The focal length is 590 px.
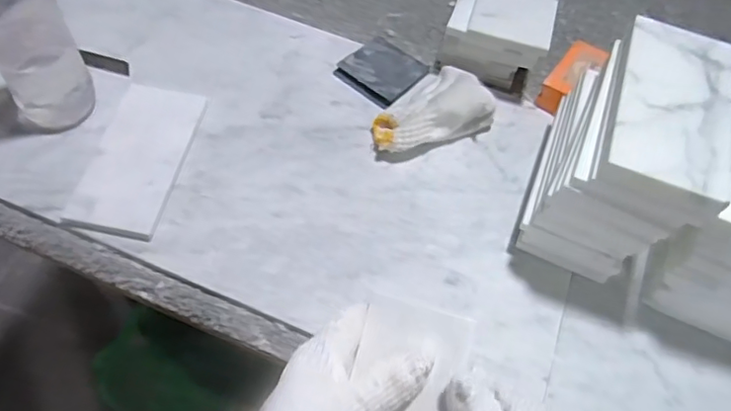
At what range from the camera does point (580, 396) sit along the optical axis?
443 millimetres

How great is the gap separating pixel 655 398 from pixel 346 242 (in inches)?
10.29

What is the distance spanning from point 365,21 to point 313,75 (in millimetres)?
117

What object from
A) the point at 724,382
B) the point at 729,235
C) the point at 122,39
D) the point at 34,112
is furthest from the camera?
the point at 122,39

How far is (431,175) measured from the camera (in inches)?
21.31

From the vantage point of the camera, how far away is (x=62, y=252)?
478 mm

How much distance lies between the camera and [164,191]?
498 mm

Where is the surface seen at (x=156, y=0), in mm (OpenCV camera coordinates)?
(-224, -220, 617)

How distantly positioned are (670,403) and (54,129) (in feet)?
1.844

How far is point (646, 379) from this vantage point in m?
0.452

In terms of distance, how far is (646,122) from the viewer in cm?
39.3

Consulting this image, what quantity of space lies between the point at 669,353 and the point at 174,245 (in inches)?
15.72

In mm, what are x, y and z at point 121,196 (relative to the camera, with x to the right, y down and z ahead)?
(-204, -8, 485)

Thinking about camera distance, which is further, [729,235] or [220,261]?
[220,261]

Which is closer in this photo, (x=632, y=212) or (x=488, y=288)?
(x=632, y=212)

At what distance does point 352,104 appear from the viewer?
56.8cm

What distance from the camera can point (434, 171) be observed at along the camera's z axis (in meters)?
0.543

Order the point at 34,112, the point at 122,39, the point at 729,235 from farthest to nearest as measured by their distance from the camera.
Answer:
the point at 122,39 > the point at 34,112 > the point at 729,235

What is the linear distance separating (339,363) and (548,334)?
8.09 inches

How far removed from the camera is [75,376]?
115.1cm

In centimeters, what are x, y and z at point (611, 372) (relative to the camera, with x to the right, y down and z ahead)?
(18.6, 12.6, 45.1)

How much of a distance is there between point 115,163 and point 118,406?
510 millimetres
